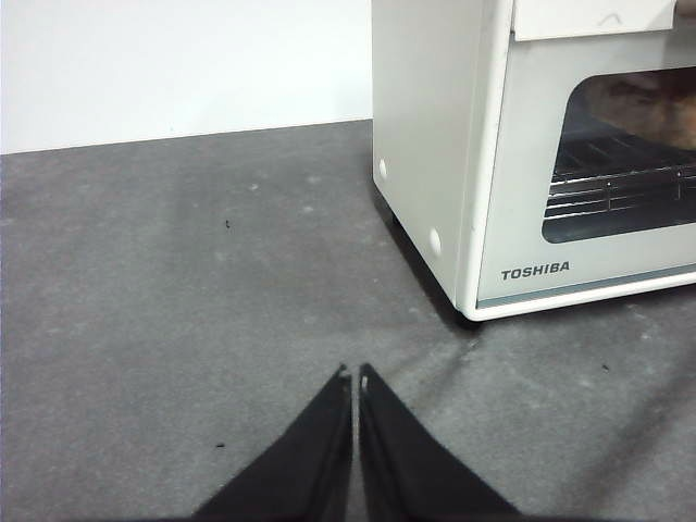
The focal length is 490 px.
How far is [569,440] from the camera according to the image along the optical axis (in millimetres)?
246

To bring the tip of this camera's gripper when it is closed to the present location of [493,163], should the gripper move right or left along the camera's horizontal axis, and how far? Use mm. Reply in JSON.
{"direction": "right", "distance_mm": 64}

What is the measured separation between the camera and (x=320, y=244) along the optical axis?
16.46 inches

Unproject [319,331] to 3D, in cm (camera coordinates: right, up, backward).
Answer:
(-2.4, -4.5, -32.2)

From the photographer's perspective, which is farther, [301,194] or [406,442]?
[301,194]

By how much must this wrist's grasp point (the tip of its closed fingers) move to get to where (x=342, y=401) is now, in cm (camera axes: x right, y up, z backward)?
(-0.3, -0.1, 3.5)

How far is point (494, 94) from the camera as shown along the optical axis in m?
0.215

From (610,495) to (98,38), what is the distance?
67.0 cm

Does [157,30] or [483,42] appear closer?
[483,42]

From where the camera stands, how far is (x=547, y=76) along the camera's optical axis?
8.49 inches

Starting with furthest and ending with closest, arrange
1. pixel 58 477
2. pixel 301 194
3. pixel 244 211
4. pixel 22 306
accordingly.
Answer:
pixel 301 194 → pixel 244 211 → pixel 22 306 → pixel 58 477

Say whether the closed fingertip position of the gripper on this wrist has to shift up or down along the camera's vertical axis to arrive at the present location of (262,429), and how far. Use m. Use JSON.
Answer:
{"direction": "down", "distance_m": 0.060}

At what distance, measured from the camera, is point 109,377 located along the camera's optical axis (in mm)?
292

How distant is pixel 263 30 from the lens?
2.050 ft

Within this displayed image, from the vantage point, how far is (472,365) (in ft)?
0.955

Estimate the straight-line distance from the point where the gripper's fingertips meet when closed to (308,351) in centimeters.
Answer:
17.8

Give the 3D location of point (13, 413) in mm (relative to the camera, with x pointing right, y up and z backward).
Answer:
(-187, -83, -270)

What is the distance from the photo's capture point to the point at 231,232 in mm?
442

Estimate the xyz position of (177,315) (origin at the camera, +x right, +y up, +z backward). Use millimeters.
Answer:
(-123, -37, -341)

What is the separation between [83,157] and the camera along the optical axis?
24.38 inches

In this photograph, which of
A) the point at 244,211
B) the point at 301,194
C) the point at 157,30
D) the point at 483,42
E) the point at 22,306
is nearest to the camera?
the point at 483,42

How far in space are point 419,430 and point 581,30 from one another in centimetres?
19.1

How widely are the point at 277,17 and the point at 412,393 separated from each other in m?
0.529

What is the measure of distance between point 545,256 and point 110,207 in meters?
0.414

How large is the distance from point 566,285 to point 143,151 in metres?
0.541

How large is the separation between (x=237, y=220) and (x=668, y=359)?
35.3cm
